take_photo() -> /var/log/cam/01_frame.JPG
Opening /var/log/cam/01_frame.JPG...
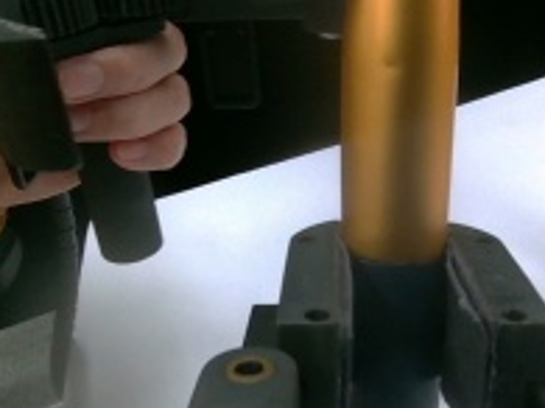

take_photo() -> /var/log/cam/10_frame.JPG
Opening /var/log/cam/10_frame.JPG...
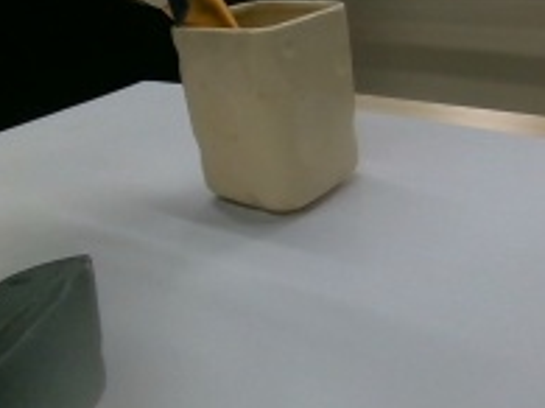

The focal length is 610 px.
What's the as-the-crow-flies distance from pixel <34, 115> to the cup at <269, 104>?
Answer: 74.0 centimeters.
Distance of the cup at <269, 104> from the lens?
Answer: 32.8 centimeters.
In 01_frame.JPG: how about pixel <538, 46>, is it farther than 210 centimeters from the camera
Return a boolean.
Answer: False
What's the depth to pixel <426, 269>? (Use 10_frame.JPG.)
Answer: 28.8 centimeters.
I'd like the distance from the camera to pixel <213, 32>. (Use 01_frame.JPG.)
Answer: 19.8 centimeters.
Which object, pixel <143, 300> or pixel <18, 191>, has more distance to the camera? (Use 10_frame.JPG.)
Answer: Pixel <18, 191>.
